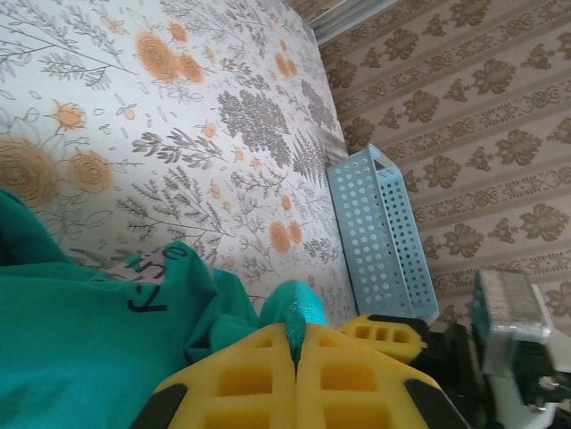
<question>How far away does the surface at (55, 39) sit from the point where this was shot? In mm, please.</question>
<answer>230</answer>
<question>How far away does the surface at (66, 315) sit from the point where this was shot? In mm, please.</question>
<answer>137</answer>
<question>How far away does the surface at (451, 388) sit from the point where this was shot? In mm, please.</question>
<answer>193</answer>
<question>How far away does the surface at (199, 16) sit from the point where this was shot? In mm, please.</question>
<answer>388</answer>
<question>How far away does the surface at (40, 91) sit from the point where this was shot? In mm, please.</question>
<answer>213</answer>
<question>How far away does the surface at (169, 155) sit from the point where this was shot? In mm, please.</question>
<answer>291</answer>
